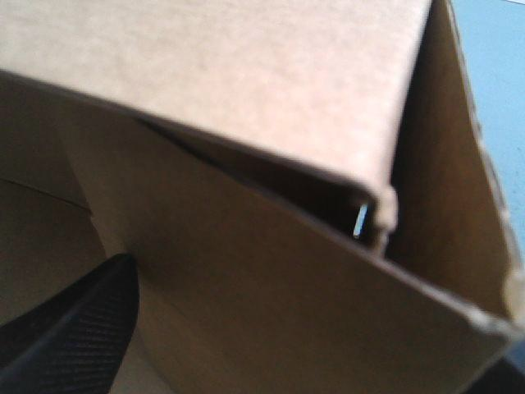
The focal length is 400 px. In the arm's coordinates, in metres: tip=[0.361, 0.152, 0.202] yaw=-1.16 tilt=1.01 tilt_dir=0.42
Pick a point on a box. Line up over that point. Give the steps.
Box: at (321, 245)
Where the gripper would land: (263, 373)
Offset right in the image ≈ 0.009 m
Offset up in the image ≈ -0.017 m, ignoring height (the point only appears above the landing spot because of the viewpoint)
Image right, in the arm's axes = (cos(yaw), sin(yaw)) = (cos(-1.16), sin(-1.16)) = (0.399, -0.917)
Image up, in the arm's axes = (-sin(yaw), cos(yaw)) = (0.917, 0.399)
Move = offset right · image right + offset up · image up = 0.009 · (0.399, -0.917) + (-0.017) · (0.917, 0.399) = (-0.012, -0.015) m
New position = tip + move = (0.361, 0.152) + (-0.012, -0.015) = (0.349, 0.137) m
Length of the move = √((-0.012)² + (-0.015)²) = 0.019 m
Lined up already (within 0.02 m)? 0.019 < 0.02, so yes
